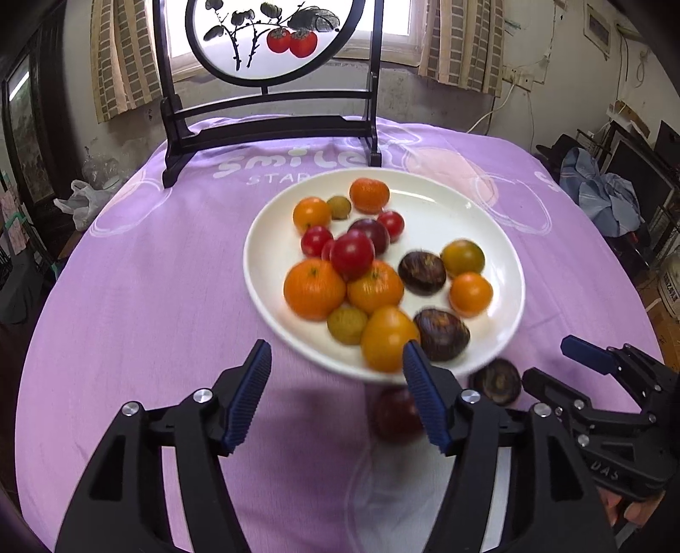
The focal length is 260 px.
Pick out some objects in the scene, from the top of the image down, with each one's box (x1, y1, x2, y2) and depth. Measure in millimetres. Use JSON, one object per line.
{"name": "white plate", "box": [243, 168, 525, 384], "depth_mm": 282}
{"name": "yellow-orange tomato", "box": [349, 178, 390, 214], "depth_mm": 262}
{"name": "yellow-orange tomato", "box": [293, 197, 332, 235], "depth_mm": 234}
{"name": "red cherry tomato", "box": [377, 211, 405, 242], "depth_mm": 239}
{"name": "red cherry tomato", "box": [300, 226, 333, 257], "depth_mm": 219}
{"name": "red cherry tomato", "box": [330, 230, 375, 281], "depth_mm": 173}
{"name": "dark brown mushroom", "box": [398, 251, 447, 296], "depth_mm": 202}
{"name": "yellow-orange tomato", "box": [283, 258, 346, 321], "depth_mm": 175}
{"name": "yellow-orange tomato", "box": [347, 260, 404, 315], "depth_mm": 180}
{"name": "yellow-orange tomato", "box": [449, 272, 493, 318], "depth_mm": 183}
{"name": "yellow-orange tomato", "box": [360, 306, 420, 373], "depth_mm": 145}
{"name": "dark brown mushroom", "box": [414, 308, 470, 362], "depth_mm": 160}

